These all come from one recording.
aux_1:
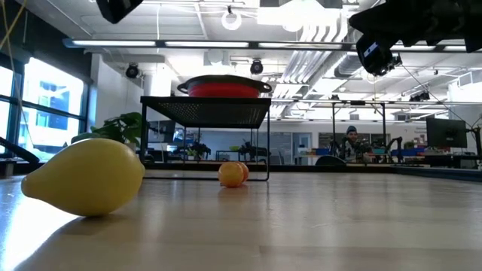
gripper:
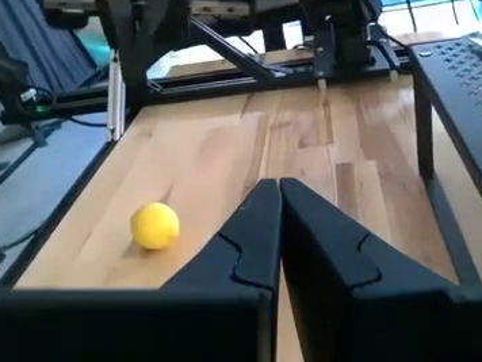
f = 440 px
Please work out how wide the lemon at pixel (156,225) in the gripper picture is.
4.5 cm
